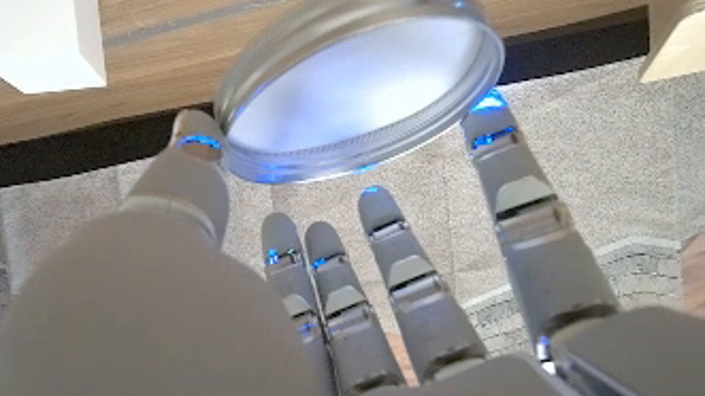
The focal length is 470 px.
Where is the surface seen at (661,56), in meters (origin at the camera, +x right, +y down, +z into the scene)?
(0.180, -0.075, 0.346)

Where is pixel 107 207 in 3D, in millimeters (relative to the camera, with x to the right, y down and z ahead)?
(-366, 10, 654)

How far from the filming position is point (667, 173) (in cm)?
58.8

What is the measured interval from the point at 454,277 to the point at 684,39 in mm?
334

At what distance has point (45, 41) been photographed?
0.291 metres

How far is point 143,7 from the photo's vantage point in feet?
1.292

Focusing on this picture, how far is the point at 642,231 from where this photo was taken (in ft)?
1.932

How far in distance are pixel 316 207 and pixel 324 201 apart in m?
0.013

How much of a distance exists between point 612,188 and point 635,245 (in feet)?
0.206

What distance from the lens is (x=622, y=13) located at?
2.042 ft

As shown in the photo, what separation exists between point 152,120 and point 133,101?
0.240 ft

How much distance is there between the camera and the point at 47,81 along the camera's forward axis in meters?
0.326

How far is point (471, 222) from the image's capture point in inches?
23.83

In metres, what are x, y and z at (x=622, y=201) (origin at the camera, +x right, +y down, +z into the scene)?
(0.284, 0.009, 0.592)

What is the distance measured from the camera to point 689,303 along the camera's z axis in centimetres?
58.2

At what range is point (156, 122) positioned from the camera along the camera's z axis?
0.691 m

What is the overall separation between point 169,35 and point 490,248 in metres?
0.419

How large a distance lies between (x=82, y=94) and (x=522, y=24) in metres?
0.523
